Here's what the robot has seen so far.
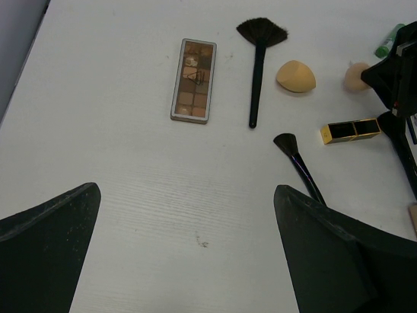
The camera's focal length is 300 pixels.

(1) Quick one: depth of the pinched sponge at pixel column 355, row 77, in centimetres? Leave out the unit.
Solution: 41.7
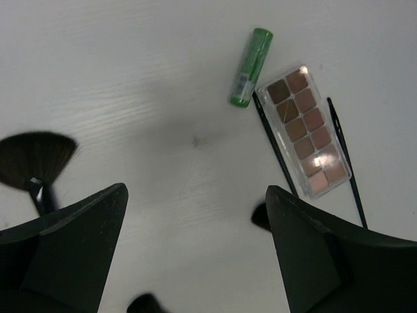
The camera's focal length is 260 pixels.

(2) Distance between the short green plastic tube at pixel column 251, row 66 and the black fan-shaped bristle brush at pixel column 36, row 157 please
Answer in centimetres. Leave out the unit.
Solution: 20.5
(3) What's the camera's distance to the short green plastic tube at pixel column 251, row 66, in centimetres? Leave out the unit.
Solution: 22.4
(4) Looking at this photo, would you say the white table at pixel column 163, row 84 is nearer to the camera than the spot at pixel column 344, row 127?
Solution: yes
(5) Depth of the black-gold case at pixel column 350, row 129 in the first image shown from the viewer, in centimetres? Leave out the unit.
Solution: 40.3
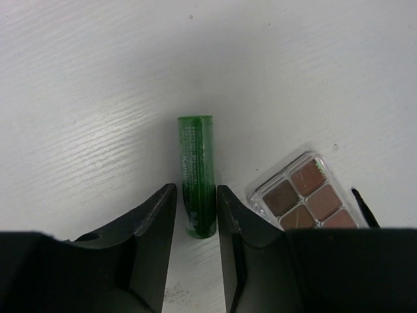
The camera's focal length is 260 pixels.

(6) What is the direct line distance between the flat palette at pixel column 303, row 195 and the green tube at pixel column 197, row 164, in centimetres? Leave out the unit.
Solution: 7.3
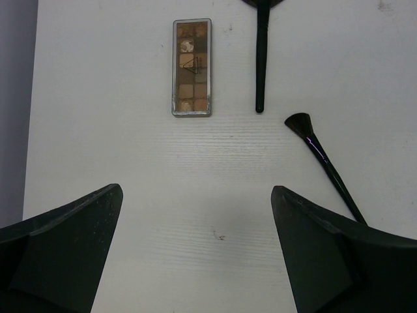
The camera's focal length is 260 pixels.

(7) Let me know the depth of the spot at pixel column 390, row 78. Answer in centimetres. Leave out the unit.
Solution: 30.9
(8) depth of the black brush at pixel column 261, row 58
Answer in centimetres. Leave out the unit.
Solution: 32.1
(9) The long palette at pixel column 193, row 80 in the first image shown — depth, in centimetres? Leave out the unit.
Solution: 41.8
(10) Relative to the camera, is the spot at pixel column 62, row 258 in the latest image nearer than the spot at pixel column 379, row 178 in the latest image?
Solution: yes
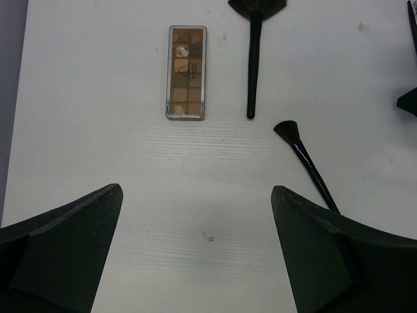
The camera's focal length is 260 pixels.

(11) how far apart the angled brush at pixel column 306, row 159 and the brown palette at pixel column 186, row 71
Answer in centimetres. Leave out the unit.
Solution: 19.6
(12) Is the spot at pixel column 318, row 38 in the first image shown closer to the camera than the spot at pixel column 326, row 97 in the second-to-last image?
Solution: no
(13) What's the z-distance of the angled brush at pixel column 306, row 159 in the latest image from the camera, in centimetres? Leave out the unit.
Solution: 32.8
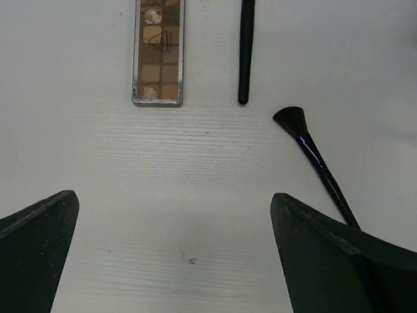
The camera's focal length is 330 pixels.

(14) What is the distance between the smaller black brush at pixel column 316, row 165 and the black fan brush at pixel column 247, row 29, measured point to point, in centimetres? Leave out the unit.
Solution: 15.4
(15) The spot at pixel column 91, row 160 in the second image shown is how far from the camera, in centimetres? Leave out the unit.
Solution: 23.1
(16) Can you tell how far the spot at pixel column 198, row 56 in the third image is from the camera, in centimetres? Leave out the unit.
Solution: 13.8
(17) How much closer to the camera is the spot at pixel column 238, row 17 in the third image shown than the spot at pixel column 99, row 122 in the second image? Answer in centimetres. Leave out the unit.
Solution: 8.9
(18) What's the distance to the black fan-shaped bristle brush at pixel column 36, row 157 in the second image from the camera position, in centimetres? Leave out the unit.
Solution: 22.0
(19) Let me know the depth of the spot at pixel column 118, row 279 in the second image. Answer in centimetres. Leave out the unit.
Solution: 25.8
